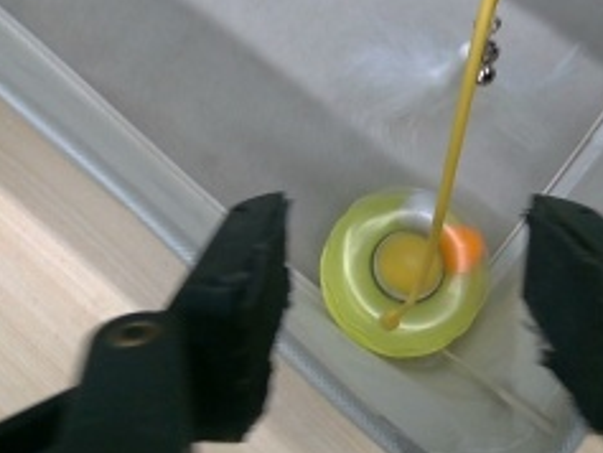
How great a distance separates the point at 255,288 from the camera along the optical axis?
7.8cm

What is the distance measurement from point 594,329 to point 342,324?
22.5 cm

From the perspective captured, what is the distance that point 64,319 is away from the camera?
0.36 metres

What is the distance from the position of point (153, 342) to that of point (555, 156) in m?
0.31

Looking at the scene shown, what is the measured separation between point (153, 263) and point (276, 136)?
110mm

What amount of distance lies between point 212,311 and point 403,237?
0.23 m

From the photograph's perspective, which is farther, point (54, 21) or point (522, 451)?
point (54, 21)

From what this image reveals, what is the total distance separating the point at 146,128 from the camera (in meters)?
0.36

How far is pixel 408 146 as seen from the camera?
335 mm

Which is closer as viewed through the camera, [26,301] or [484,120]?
[484,120]

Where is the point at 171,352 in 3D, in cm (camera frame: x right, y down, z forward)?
(-1.5, 1.5, 6.7)

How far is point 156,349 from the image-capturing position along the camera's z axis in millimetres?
68

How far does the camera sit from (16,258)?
37.2 cm

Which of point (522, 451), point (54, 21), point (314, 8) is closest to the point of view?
point (522, 451)

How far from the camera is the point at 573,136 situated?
12.59 inches

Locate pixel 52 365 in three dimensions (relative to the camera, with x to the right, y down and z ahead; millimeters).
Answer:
(-153, 85, 362)

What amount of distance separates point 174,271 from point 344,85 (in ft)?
0.52

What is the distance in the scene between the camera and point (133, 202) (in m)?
0.15

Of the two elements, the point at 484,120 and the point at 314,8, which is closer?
the point at 484,120

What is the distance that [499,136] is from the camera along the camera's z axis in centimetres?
32.7

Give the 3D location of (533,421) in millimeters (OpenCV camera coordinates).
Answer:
(67, 57, 157)

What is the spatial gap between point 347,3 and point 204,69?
0.10 meters

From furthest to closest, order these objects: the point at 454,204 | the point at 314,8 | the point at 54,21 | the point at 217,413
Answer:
1. the point at 54,21
2. the point at 314,8
3. the point at 454,204
4. the point at 217,413
